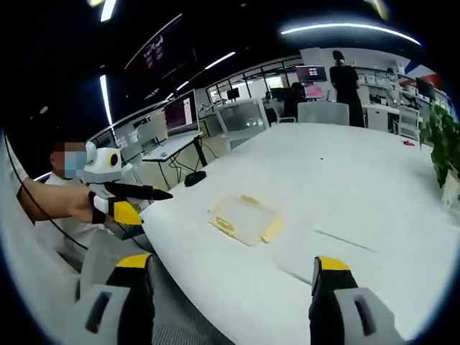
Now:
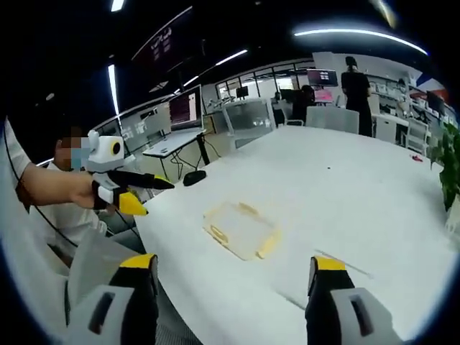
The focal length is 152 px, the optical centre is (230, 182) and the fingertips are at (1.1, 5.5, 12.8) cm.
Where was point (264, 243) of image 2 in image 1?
[267, 229]
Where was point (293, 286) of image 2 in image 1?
[298, 264]
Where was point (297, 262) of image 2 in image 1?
[301, 243]
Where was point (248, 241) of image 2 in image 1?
[252, 229]
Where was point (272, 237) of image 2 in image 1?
[274, 223]
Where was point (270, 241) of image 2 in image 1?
[274, 227]
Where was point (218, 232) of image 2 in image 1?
[224, 223]
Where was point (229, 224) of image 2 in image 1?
[234, 215]
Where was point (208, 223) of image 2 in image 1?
[213, 217]
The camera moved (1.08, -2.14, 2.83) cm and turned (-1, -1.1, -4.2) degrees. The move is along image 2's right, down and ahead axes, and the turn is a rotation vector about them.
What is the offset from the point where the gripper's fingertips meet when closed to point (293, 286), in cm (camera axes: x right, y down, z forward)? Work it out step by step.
In image 1: (298, 264)
Lens distortion: too large to triangulate
Depth by eye ≈ 19.0 cm
Right of the camera ≈ 10.3 cm
Down from the camera ≈ 17.0 cm
From the fingertips = (right, down, depth) - fingertips = (10.3, 17.0, 19.0) - (1.1, 5.5, 12.8) = (9.2, 11.5, 6.2) cm
Between the fingers? no
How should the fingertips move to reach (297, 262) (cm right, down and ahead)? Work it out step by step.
In image 1: (301, 243)
Lens distortion: too large to triangulate
Depth by eye ≈ 22.7 cm
Right of the camera ≈ 12.0 cm
Down from the camera ≈ 14.4 cm
From the fingertips = (right, down, depth) - fingertips = (12.0, 14.4, 22.7) - (1.1, 5.5, 12.8) = (10.9, 8.9, 9.9) cm
Between the fingers? no
